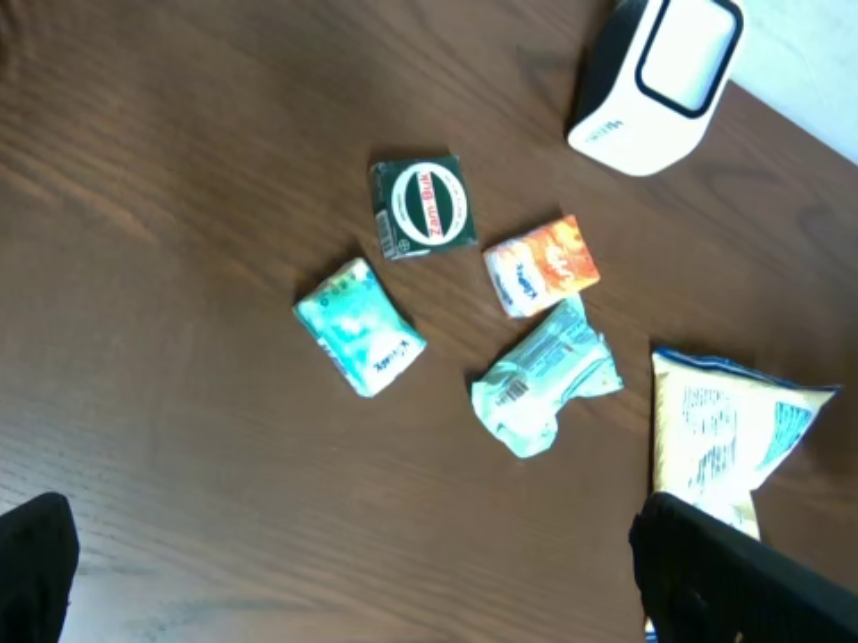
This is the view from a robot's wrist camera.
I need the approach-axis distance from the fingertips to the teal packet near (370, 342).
about 0.248 m
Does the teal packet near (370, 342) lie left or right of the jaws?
right
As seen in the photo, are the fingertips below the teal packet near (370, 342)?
yes
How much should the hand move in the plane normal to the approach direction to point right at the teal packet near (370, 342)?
0.014 m to the right, 0.097 m down
